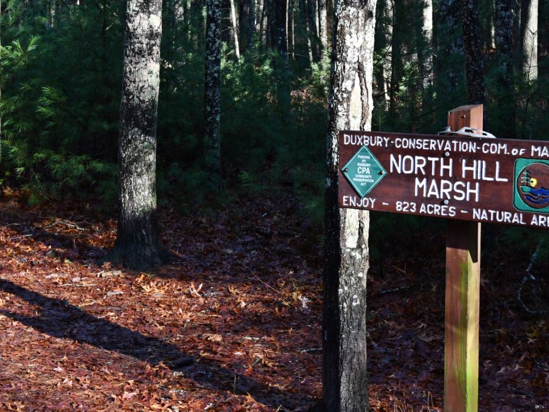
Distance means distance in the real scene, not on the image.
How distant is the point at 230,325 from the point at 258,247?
11.0 ft

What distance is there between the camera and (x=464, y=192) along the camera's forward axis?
3806 millimetres

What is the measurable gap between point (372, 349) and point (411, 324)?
77cm

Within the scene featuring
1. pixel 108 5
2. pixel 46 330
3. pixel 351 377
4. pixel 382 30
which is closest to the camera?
pixel 351 377

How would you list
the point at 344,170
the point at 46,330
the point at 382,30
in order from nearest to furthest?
1. the point at 344,170
2. the point at 46,330
3. the point at 382,30

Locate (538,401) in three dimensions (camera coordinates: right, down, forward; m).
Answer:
(2.18, 1.62, 5.68)

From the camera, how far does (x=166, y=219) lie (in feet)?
40.2

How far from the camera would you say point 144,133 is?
939cm

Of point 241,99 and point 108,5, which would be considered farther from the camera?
point 241,99

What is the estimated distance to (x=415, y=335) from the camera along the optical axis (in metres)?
7.13

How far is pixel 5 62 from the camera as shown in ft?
40.8

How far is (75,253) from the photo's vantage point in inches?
402

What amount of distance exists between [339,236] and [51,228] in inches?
306

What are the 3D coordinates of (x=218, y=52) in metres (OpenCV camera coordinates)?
(-1.09, -2.99, 13.11)

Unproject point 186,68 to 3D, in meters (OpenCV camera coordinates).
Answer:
(-1.68, -2.62, 12.81)

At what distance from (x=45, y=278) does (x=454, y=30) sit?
651cm

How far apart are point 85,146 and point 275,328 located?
253 inches

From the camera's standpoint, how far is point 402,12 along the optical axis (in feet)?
27.9

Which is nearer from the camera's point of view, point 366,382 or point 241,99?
point 366,382

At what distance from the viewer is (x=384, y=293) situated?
27.1 ft

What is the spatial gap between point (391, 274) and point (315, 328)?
1.79m

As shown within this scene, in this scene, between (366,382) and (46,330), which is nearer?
(366,382)

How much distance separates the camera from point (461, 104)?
8754mm
